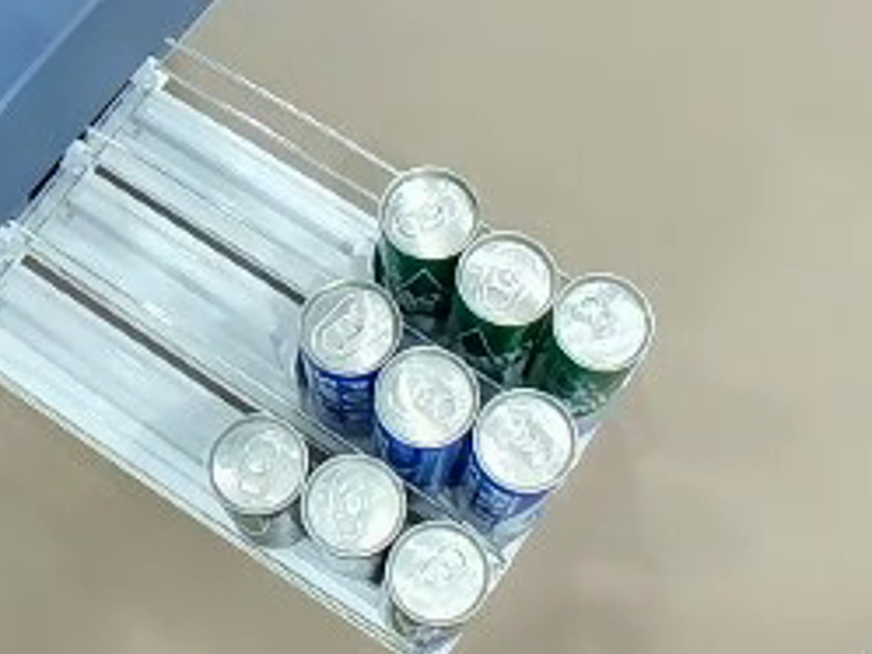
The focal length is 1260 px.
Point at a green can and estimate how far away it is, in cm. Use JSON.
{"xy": [506, 278], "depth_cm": 62.4}
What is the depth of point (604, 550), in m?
0.73
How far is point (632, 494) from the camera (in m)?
0.73
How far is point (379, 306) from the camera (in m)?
0.63
